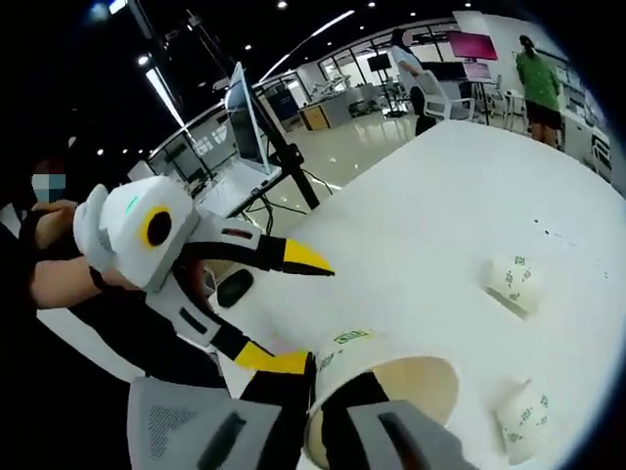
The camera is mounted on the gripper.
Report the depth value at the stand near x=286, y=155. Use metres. about 0.50m
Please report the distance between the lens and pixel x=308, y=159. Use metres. about 3.09m
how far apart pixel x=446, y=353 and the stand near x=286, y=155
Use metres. about 0.54m
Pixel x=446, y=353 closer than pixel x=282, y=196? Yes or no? yes
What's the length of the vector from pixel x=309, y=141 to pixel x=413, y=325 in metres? about 4.39m
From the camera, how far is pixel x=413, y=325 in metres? about 0.24m
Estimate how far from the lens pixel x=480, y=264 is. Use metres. about 0.24m
